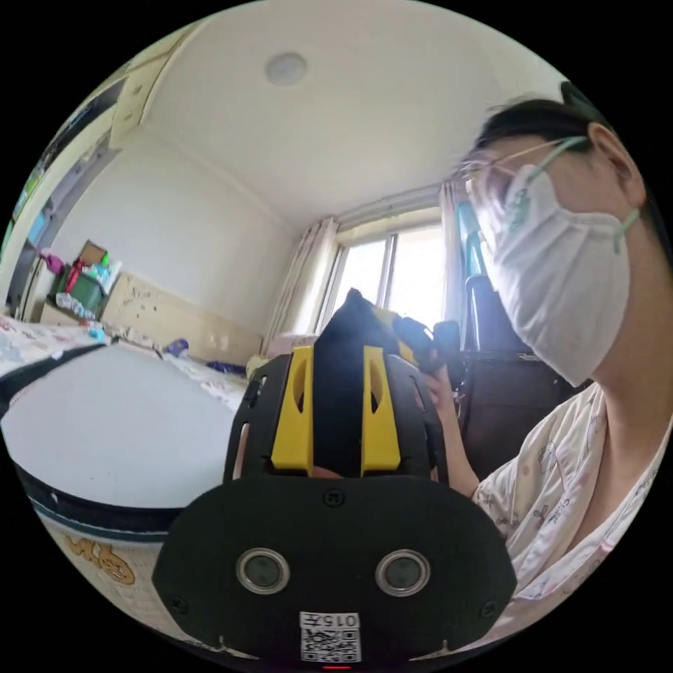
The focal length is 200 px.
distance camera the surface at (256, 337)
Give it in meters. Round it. 3.25 m
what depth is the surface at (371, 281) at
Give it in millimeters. 2824 mm
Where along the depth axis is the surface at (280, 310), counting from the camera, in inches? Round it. 119 in
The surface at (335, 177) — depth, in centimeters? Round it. 247 cm
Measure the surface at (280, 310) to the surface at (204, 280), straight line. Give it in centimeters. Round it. 131 cm
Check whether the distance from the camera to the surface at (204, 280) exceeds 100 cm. Yes
